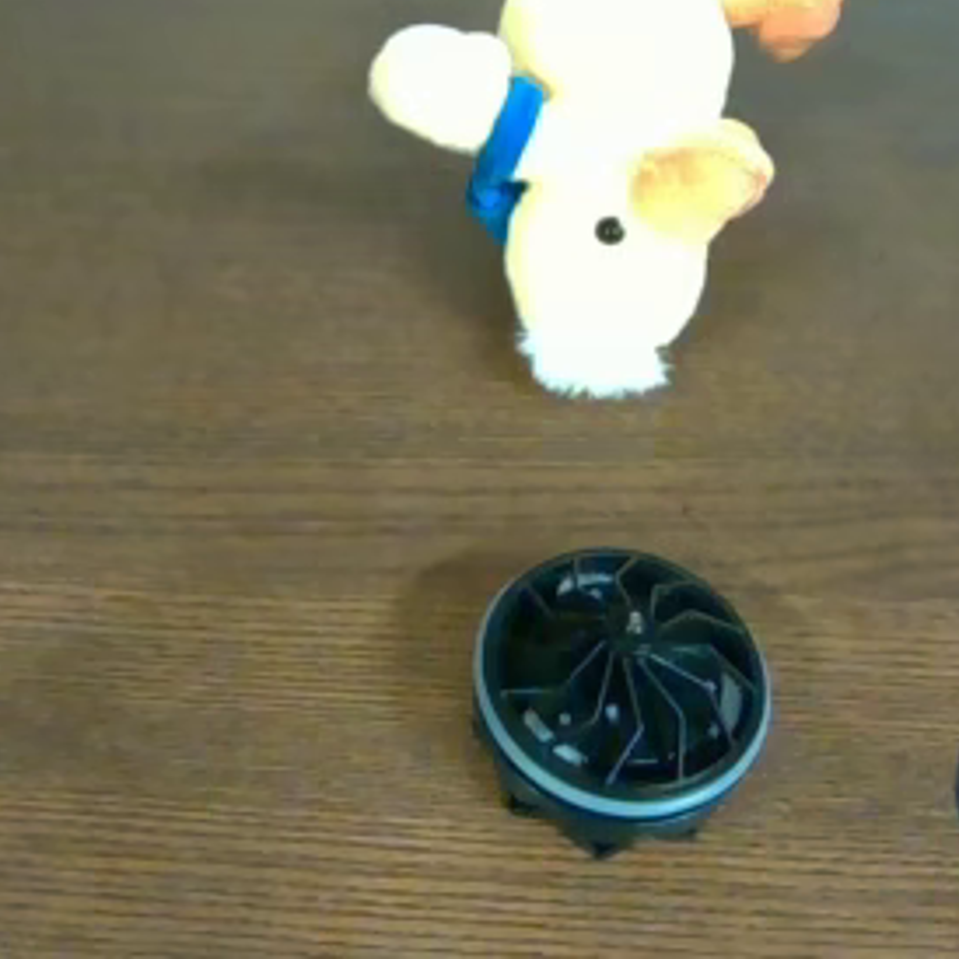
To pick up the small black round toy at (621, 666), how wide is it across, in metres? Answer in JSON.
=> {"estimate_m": 0.050}
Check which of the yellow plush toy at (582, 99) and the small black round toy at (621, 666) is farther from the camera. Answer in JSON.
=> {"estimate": "yellow plush toy"}
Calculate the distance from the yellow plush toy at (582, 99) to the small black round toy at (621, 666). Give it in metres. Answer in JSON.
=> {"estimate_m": 0.138}
